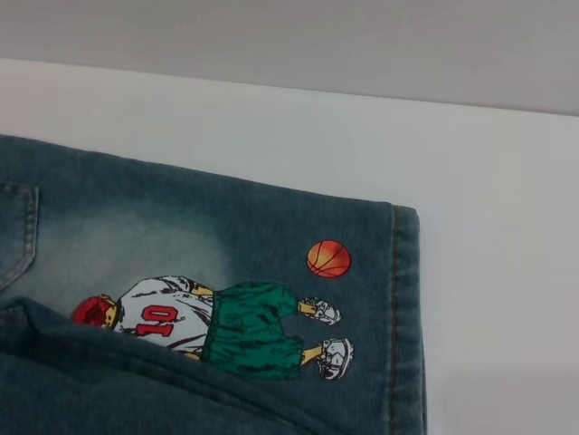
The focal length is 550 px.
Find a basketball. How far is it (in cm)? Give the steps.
Position in the image: (328, 257)
Opposite edges: (308, 259), (349, 259)
Apparent size = 349 - 308 = 41 px
Actual size ≈ 2.6 cm
Depth = focal length * actual size / apparent size = 550 * 2.6 / 41 = 34.9 cm
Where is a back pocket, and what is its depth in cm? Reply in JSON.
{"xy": [19, 198], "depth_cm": 37.3}
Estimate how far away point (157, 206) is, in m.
0.372
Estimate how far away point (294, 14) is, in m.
0.398
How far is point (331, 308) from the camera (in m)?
0.327
